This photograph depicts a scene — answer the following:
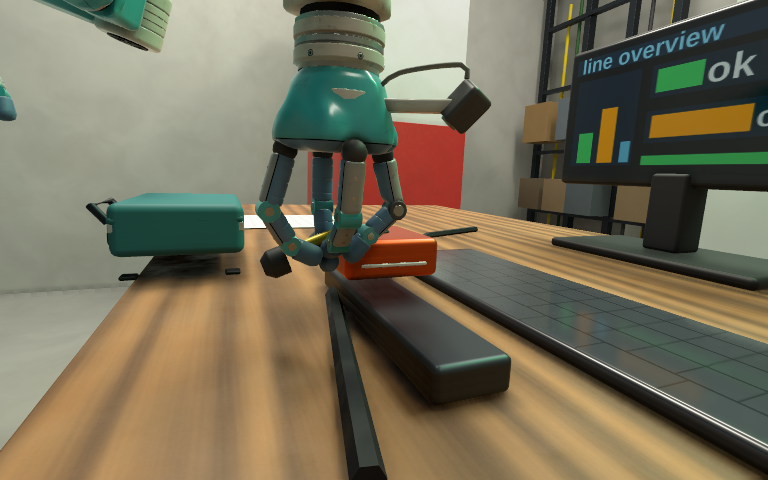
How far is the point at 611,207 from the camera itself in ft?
11.111

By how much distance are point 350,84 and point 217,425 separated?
20.3cm

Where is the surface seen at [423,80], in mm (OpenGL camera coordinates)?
(242, 979, -2415)

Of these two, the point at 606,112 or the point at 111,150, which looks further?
the point at 111,150

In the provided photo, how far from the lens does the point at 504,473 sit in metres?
0.175

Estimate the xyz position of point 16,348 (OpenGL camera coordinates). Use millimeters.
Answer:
(-1852, -547, -1983)

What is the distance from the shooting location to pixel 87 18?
1.973ft

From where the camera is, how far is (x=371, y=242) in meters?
0.292

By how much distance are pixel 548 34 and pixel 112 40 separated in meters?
3.819

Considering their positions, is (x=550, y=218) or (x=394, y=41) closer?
(x=394, y=41)

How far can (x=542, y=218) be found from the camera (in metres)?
4.405

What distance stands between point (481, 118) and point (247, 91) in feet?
7.387

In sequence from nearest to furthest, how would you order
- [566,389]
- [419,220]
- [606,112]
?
[566,389] → [606,112] → [419,220]

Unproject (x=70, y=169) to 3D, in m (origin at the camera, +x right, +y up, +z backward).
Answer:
(-2.238, 0.503, -2.809)

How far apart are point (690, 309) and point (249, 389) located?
1.460ft

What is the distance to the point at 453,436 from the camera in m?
0.199

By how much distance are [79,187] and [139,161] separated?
0.436 m

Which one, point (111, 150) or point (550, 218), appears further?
point (550, 218)

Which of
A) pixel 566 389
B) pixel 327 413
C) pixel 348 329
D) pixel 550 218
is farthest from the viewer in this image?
pixel 550 218

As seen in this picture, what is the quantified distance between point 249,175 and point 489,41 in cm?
266.4

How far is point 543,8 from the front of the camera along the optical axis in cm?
406.2

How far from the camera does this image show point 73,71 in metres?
2.726

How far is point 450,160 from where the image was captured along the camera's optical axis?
8.379 ft
